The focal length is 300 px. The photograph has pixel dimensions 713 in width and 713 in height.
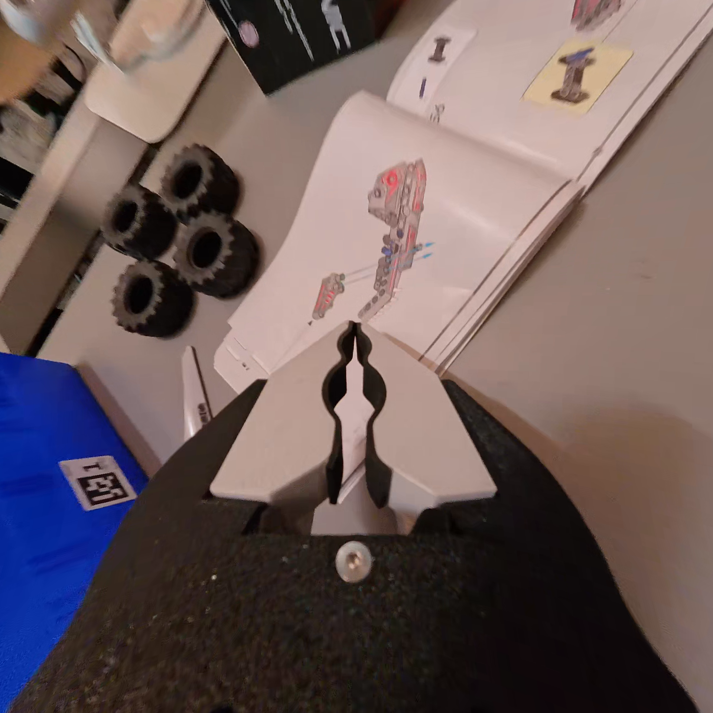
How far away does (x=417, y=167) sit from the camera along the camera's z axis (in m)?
0.15

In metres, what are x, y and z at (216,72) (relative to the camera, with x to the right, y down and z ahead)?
(-0.120, -0.243, 0.256)

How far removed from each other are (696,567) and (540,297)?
0.398 feet

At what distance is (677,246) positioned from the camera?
13.0 centimetres

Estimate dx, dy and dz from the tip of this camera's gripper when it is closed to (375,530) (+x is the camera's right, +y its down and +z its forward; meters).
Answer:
(0.010, 0.106, 0.005)

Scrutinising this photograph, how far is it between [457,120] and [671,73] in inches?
3.69

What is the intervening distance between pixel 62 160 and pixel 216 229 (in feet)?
0.96

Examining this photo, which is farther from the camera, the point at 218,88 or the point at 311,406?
the point at 218,88

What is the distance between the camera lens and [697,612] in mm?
113

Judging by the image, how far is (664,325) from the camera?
0.13 m

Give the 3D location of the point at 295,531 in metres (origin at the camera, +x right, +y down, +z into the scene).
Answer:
(-0.012, 0.033, 0.057)

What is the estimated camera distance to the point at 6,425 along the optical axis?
17.8 cm

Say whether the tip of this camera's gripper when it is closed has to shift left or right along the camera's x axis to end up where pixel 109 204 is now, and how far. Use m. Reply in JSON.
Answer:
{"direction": "left", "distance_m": 0.197}

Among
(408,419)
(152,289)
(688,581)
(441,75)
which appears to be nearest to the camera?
(408,419)

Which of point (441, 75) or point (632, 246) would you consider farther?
point (441, 75)

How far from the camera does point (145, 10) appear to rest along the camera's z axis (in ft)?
0.96

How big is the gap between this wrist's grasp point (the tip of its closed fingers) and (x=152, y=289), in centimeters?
18.2

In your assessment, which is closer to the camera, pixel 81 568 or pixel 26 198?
pixel 81 568

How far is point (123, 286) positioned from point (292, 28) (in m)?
0.21

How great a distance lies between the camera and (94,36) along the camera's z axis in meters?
0.23

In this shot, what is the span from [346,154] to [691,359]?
193mm

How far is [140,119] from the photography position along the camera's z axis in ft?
0.91

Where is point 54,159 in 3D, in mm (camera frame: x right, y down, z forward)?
(-335, -218, 332)

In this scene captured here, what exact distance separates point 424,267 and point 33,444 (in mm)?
253

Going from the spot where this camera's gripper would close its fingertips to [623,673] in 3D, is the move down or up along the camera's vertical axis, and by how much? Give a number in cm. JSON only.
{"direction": "down", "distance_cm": 5.6}

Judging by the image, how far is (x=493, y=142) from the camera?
0.16 metres

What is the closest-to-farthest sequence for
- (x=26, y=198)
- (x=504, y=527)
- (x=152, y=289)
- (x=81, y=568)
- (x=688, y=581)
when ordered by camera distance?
(x=504, y=527) < (x=688, y=581) < (x=81, y=568) < (x=152, y=289) < (x=26, y=198)
